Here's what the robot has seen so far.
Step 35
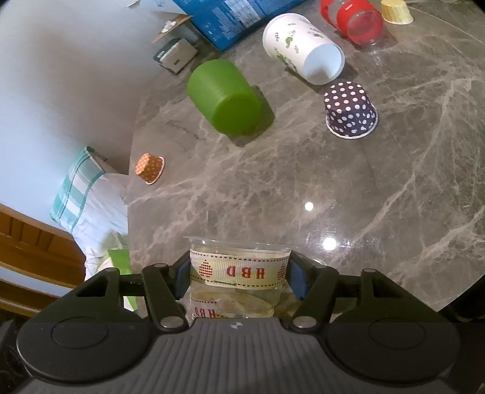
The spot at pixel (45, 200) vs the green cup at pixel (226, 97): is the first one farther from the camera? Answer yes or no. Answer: Yes
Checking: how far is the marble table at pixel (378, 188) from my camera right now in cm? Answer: 14.3 cm
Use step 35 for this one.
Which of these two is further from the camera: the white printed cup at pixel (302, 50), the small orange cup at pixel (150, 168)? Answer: The small orange cup
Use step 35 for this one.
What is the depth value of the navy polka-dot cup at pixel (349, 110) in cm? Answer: 14.7 cm
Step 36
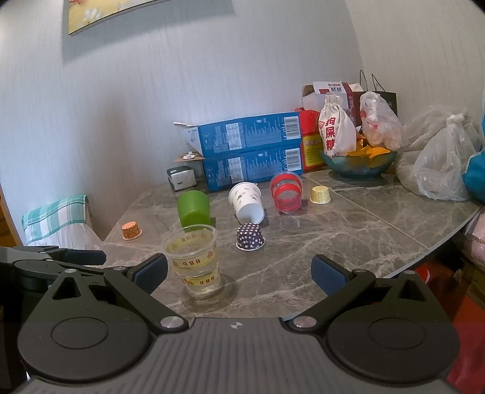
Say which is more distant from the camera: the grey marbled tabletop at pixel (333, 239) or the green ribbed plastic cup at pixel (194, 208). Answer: The green ribbed plastic cup
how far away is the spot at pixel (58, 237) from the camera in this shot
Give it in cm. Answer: 73.5 cm
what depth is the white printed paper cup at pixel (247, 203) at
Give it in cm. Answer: 41.1 cm
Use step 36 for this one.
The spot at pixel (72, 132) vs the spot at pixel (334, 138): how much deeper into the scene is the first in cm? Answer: 19.1 cm
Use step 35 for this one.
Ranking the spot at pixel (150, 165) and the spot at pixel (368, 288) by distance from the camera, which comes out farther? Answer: The spot at pixel (150, 165)
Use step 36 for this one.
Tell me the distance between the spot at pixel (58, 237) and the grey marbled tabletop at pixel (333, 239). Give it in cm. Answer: 101.7 cm
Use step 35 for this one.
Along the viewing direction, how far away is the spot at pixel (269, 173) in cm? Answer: 20.6 cm
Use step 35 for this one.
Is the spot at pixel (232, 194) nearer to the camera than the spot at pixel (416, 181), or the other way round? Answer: The spot at pixel (416, 181)
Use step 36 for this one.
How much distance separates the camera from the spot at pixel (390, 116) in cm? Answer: 46.5 cm
